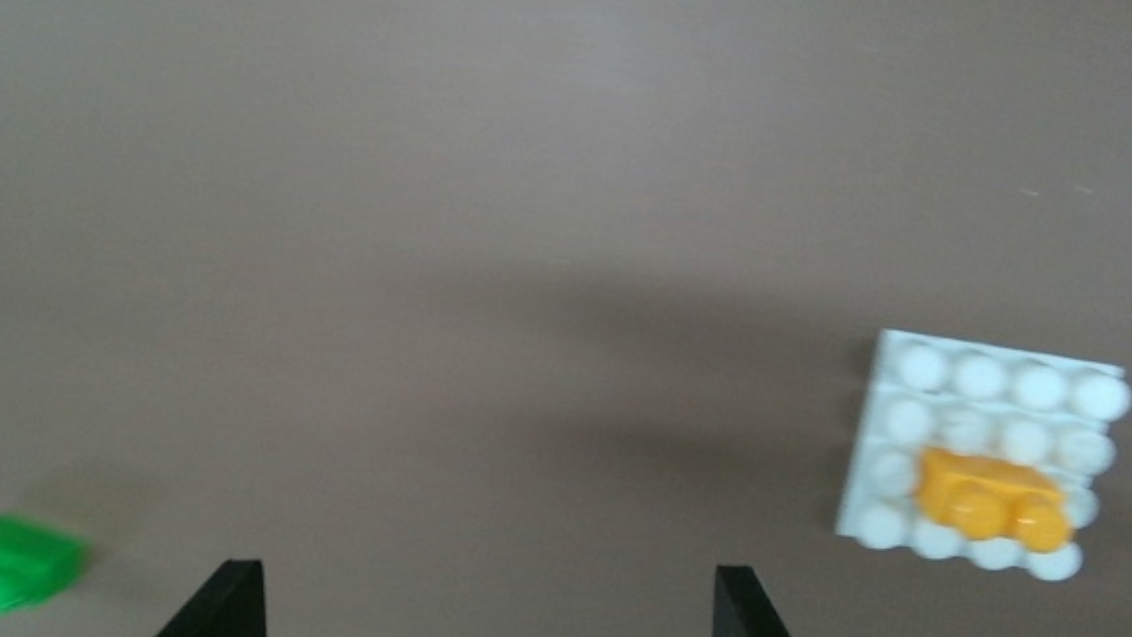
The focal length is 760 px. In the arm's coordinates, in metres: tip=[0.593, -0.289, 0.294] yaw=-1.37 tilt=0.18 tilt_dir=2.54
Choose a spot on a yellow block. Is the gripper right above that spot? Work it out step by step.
Yellow block: at (987, 498)
Where the gripper would land: (587, 292)
Offset right in the image ≈ 0.214 m
Offset up in the image ≈ -0.099 m
Image right, in the arm's axes = (cos(yaw), sin(yaw)) = (cos(-1.37), sin(-1.37)) = (0.199, -0.980)
Image up, in the arm's axes = (-sin(yaw), cos(yaw)) = (0.980, 0.199)
Move = offset right · image right + offset up · image up = 0.214 · (0.199, -0.980) + (-0.099) · (0.980, 0.199) = (-0.054, -0.229) m
New position = tip + move = (0.593, -0.289) + (-0.054, -0.229) = (0.539, -0.518) m
Distance to move = √((-0.054)² + (-0.229)²) = 0.235 m
Lined up (within 0.02 m)? 0.235 ≥ 0.02, so no
